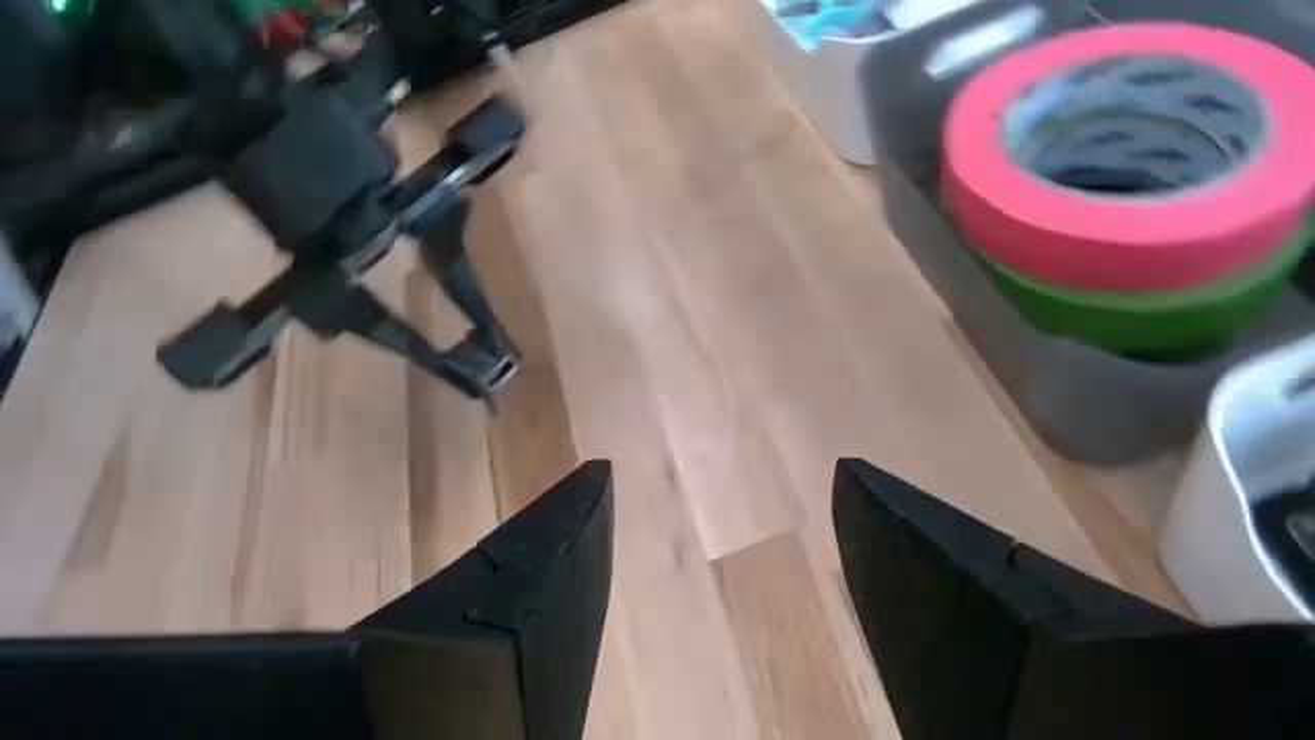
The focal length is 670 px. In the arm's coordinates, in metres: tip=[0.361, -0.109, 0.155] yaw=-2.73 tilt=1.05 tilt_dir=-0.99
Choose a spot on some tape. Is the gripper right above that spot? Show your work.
Tape: pixel (1124, 177)
Spot straight below the gripper: (831, 698)
Offset right in the picture ≈ 0.158 m
Offset up in the picture ≈ 0.191 m
Picture right, in the arm's axes = (cos(yaw), sin(yaw)) = (cos(-2.73), sin(-2.73)) = (-0.916, -0.400)
Picture up, in the arm's axes = (-sin(yaw), cos(yaw)) = (0.400, -0.916)
Move = offset right * picture right + offset up * picture up = 0.158 * (-0.916, -0.400) + 0.191 * (0.400, -0.916) = (-0.068, -0.238) m
Target = tip + move = (0.361, -0.109) + (-0.068, -0.238) = (0.293, -0.347) m
Length of the move = sqrt((-0.068)^2 + (-0.238)^2) = 0.248 m
Lined up (within 0.02 m)? 0.248 >= 0.02, so no
